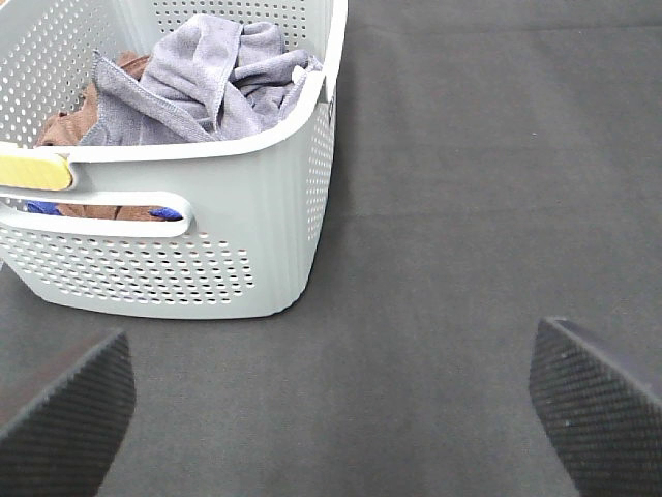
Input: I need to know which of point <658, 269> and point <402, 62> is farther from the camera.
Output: Point <402, 62>, I'd say.
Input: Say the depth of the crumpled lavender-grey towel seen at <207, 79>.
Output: I'd say 18.2 in.
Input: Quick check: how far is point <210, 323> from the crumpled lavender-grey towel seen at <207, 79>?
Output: Around 8.5 in.
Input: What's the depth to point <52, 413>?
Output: Point <52, 413> sits about 3.5 in away.
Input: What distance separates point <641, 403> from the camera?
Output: 3.3 in, roughly.
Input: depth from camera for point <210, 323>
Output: Approximately 16.1 in.
